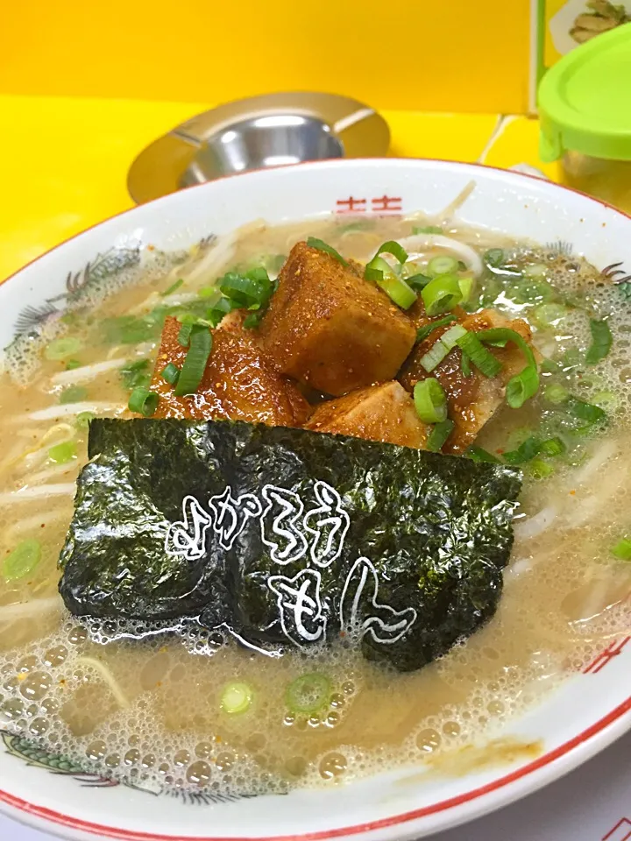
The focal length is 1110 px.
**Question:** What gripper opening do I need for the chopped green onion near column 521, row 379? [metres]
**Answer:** Approx. 0.009 metres

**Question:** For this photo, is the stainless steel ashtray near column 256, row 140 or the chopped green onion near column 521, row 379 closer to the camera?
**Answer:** The chopped green onion

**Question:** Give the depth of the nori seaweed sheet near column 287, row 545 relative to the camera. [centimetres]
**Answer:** Approx. 24.8 centimetres

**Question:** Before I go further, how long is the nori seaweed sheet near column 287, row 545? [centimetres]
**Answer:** Approx. 9.9 centimetres

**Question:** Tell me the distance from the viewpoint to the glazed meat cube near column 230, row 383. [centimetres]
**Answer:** Approx. 28.9 centimetres

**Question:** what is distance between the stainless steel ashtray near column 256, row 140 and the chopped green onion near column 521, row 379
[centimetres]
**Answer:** Approx. 20.2 centimetres

